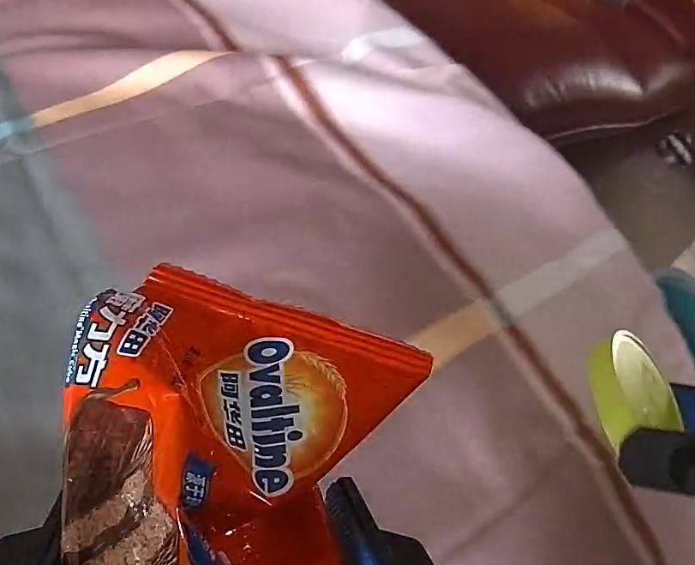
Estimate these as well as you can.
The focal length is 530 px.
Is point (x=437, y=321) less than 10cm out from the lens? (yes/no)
No.
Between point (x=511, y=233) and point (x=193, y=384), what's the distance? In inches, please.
Around 8.9in.
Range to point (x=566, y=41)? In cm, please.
Around 77.9cm.
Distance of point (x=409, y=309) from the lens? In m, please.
Around 0.222m.
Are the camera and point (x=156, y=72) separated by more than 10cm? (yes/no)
Yes.
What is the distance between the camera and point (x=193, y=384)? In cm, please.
Around 8.6cm.
